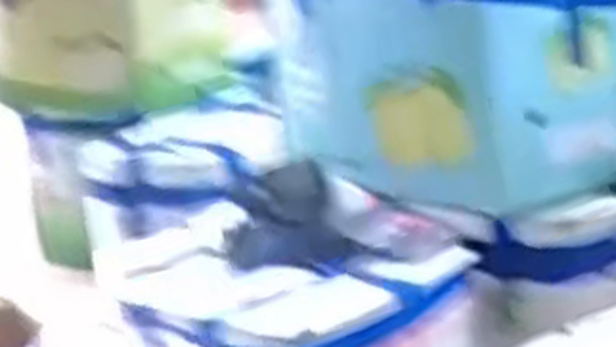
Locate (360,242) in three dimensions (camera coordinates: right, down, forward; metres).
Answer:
(0.064, 0.084, 1.580)

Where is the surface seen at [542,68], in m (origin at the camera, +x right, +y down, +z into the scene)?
(0.279, -0.126, 1.532)

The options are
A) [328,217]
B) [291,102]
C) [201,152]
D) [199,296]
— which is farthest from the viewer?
[201,152]

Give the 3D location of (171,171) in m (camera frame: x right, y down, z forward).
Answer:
(-0.230, -0.003, 2.222)

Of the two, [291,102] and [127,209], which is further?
[127,209]

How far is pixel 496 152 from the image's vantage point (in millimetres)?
1536

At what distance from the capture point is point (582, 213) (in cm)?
154.8

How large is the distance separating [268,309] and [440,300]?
0.687 feet

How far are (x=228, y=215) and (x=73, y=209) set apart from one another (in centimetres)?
92.8

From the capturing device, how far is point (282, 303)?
138.2 centimetres

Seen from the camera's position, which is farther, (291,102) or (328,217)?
(291,102)

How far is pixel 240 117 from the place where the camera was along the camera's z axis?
7.083 ft

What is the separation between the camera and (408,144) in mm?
1630

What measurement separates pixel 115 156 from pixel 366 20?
77.9 centimetres

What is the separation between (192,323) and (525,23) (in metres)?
0.52

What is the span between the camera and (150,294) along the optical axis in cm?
156.4

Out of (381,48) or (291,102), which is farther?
(291,102)

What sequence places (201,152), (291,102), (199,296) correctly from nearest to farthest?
1. (199,296)
2. (291,102)
3. (201,152)

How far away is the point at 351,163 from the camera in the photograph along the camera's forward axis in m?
1.69

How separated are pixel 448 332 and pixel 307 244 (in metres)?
0.21

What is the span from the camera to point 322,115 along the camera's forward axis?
172.7cm

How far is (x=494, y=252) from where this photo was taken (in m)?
1.56

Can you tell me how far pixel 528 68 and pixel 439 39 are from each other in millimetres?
113
